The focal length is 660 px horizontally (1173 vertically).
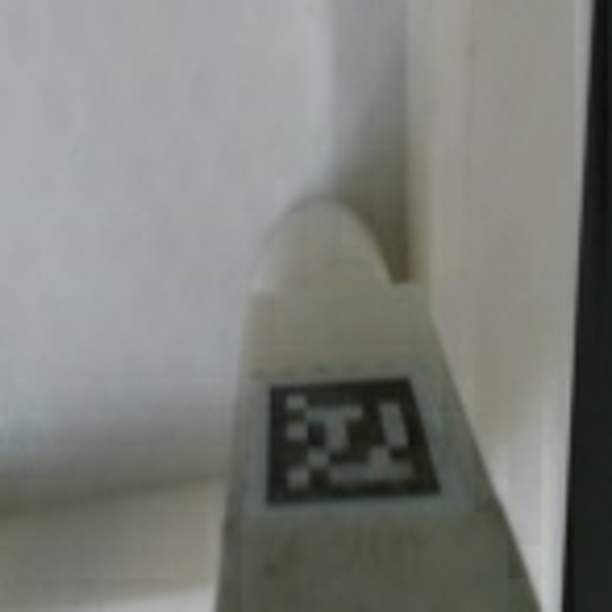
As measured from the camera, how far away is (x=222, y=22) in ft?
0.44

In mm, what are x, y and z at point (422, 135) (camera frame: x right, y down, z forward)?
(22, -18, 124)

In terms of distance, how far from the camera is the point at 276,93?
0.14 meters

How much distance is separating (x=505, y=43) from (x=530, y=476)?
4.7cm

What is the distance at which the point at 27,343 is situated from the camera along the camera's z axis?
0.15 m

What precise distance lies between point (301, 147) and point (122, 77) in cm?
3.8

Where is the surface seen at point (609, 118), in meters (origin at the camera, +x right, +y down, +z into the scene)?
(0.066, -0.023, 0.143)

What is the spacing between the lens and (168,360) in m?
0.15

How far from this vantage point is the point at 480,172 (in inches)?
4.53

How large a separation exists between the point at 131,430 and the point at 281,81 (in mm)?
56

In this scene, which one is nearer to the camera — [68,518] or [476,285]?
[476,285]

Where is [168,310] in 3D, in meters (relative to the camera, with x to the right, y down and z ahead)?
(-0.030, 0.001, 0.146)

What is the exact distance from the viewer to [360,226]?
0.14 m

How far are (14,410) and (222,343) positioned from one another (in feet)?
0.15

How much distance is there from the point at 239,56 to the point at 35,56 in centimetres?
4.1

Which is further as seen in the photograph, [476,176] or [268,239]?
[268,239]

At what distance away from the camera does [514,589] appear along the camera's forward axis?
66mm

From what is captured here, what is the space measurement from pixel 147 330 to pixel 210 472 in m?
0.02

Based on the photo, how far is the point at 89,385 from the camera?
0.15 m

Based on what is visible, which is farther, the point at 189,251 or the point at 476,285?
the point at 189,251

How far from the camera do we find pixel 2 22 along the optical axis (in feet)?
0.44
